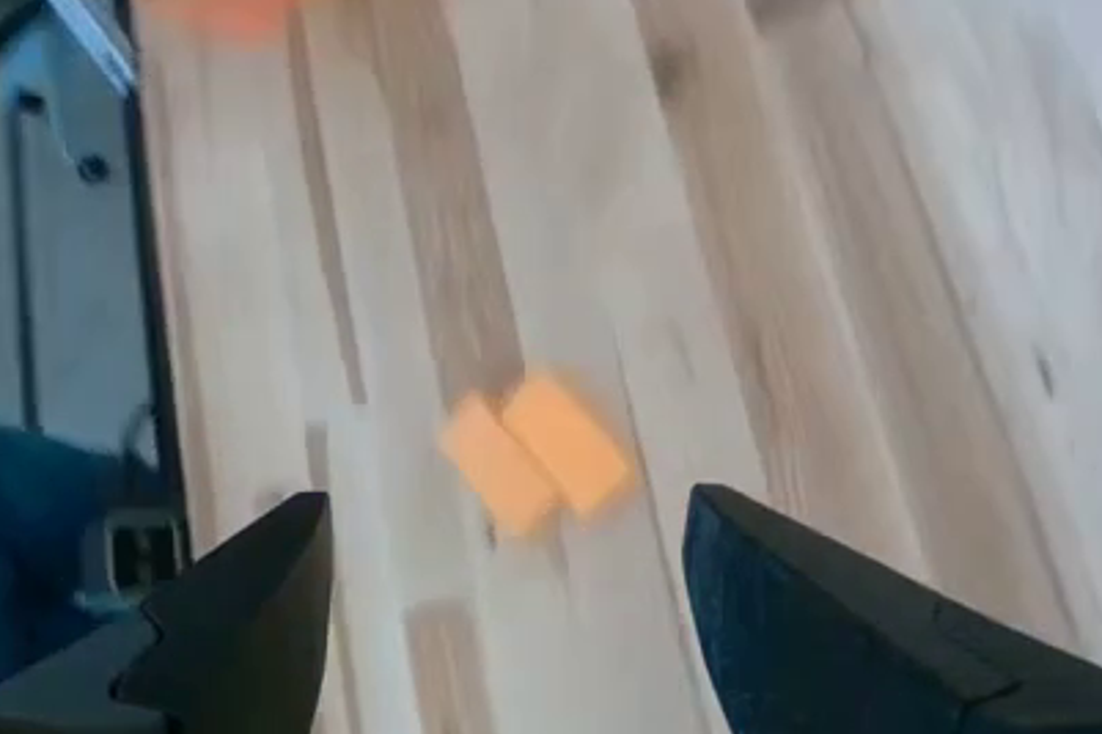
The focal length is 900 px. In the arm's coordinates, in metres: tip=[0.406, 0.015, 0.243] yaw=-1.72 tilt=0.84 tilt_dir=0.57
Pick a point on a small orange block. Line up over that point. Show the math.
Small orange block: at (479, 443)
Spot straight below the gripper: (888, 568)
Gap right in the picture ≈ -0.152 m
Gap up in the picture ≈ 0.055 m
Picture right, in the arm's axes = (cos(yaw), sin(yaw)) = (cos(-1.72), sin(-1.72)) = (-0.149, -0.989)
Picture up, in the arm's axes = (-sin(yaw), cos(yaw)) = (0.989, -0.149)
Move = gap right * picture right + gap up * picture up = -0.152 * (-0.149, -0.989) + 0.055 * (0.989, -0.149) = (0.077, 0.142) m
Target = tip + move = (0.406, 0.015) + (0.077, 0.142) = (0.483, 0.157) m
Length of the move = sqrt(0.077^2 + 0.142^2) = 0.162 m
Already lined up (within 0.02 m)? 0.162 >= 0.02, so no
